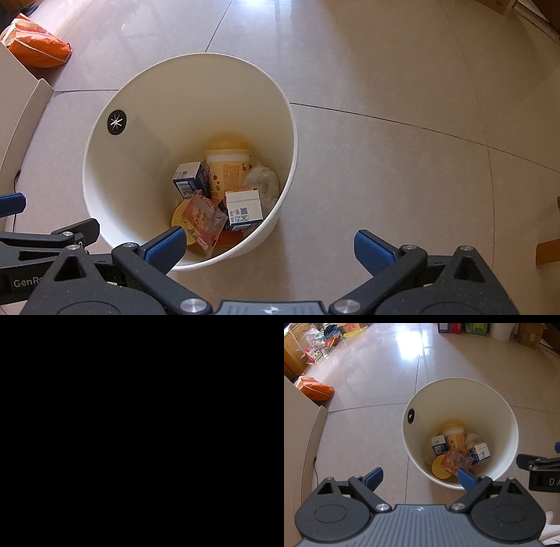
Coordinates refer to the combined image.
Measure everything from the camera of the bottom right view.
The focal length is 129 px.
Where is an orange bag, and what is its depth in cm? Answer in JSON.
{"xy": [316, 389], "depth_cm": 58.8}
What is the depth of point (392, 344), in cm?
87.9
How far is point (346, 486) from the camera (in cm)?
8.4
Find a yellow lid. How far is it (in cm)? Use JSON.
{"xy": [438, 467], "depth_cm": 42.3}
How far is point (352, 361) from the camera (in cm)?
89.1
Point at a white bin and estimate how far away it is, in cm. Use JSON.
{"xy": [506, 430], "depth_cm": 26.8}
